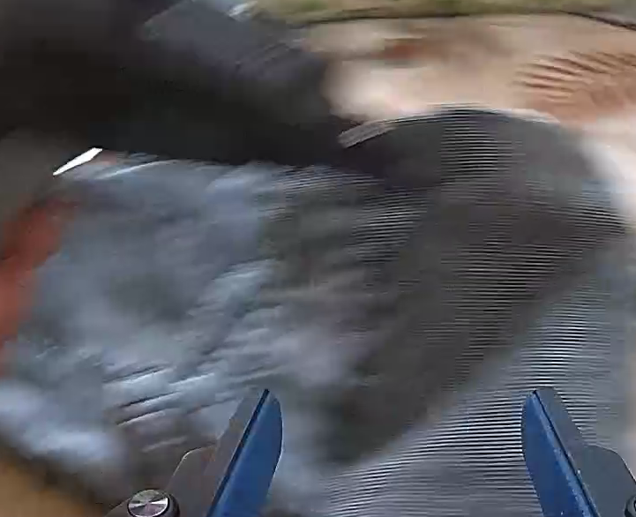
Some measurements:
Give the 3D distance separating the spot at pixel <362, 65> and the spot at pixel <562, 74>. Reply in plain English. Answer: Around 0.172 m, point to point.
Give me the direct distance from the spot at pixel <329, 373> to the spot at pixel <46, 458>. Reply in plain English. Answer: Looks like 0.145 m.
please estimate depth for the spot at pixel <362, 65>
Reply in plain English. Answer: I'd estimate 0.457 m.
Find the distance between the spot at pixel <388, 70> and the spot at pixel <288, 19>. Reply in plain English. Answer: Roughly 0.177 m in a straight line.
